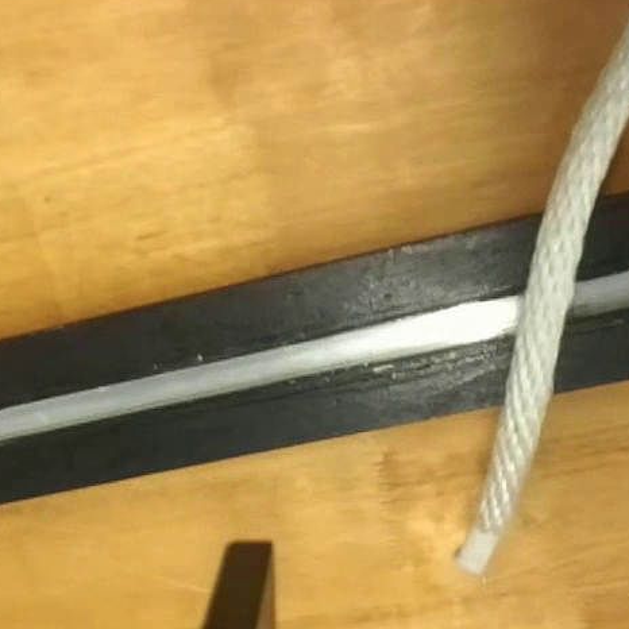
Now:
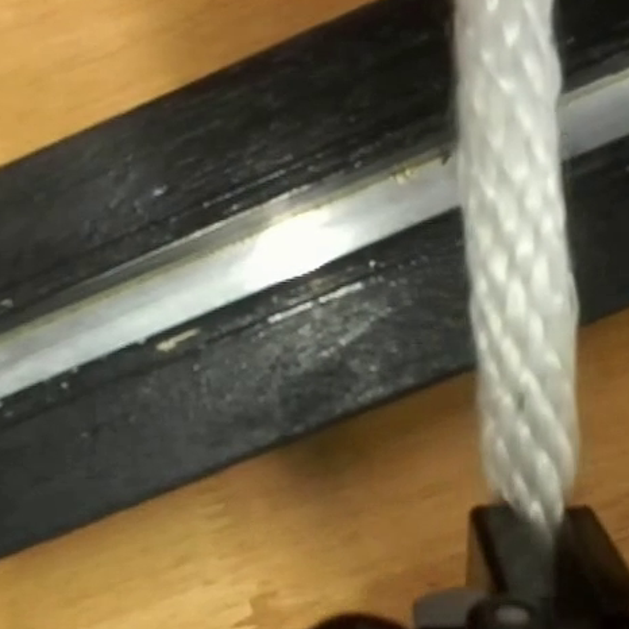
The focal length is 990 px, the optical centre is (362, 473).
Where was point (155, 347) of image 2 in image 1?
[372, 369]
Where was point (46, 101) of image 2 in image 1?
[305, 165]
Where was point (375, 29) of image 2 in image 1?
[501, 236]
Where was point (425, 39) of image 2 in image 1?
[524, 246]
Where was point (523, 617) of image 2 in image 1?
on the gripper
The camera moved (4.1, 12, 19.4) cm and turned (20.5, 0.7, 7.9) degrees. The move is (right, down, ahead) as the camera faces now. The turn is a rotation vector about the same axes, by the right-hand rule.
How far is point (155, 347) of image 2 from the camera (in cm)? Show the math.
In image 1: (372, 369)
Lens distortion: small
With the camera's turn undone = (372, 369) rotated by (-20.5, -0.7, -7.9) degrees = (370, 728)
Shift in y = 728 - 347 = 381 px
Pixels from centre = 728 - 473 = 255 px
Depth = (focal length * move down - pixels from centre * move ahead) / shift = (990 * 12 - 255 * 19.4) / 381 = (11880 - 4947) / 381 = 6933 / 381 = 18.2 cm
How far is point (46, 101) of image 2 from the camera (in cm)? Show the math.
In image 1: (305, 165)
Lens distortion: small
With the camera's turn undone = (305, 165) rotated by (-20.5, -0.7, -7.9) degrees = (279, 539)
Shift in y = 539 - 101 = 438 px
Pixels from centre = 539 - 473 = 66 px
Depth = (focal length * move down - pixels from centre * move ahead) / shift = (990 * 12 - 66 * 19.4) / 438 = (11880 - 1280.4) / 438 = 10599.6 / 438 = 24.2 cm
